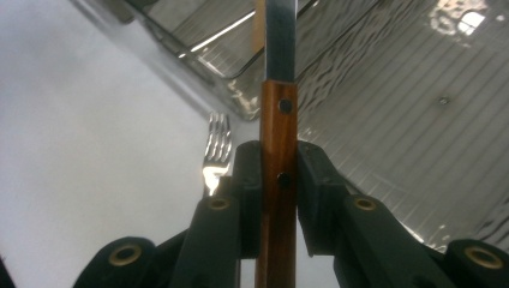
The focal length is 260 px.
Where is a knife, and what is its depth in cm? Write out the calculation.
Location: (279, 113)
Edge pixels: (260, 143), (296, 144)
Size in pixels = √((296 - 260)² + (144 - 143)²) = 36 px
Actual size ≈ 1.1 cm
Distance = focal length × actual size / size in pixels = 260 × 1.1 / 36 = 7.9 cm
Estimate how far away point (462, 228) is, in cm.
18.7
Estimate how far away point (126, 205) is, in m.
0.234
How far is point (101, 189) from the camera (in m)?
0.244
